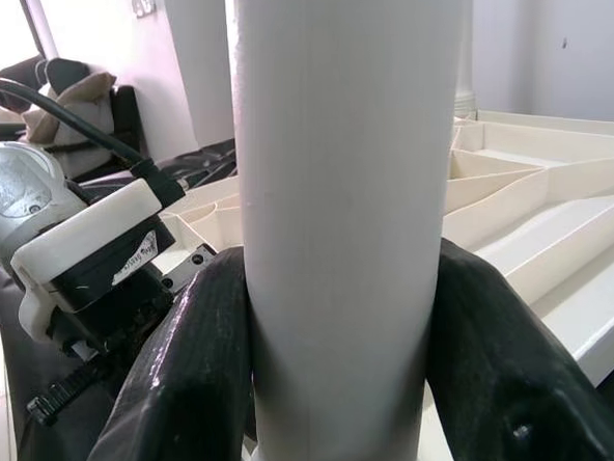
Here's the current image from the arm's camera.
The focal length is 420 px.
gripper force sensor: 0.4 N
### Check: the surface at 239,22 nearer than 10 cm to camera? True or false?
True.

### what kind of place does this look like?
it looks like an indoor room with pale walls and some dark seating with cushions in the back.

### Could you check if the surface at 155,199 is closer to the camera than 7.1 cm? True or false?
False.

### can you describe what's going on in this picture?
a thick white cylinder stands up close between two dark gripper fingers, with a ribbed off-white plastic piece behind it. on the left there's a black and white device with a cable, and further back some cushions on dark seating.

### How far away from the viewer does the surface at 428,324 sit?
It's 7.3 cm away.

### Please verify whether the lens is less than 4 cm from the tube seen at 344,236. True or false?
False.

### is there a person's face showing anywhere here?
no, no face in view

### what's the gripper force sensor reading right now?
the gripper force sensor reads 0.4 N.

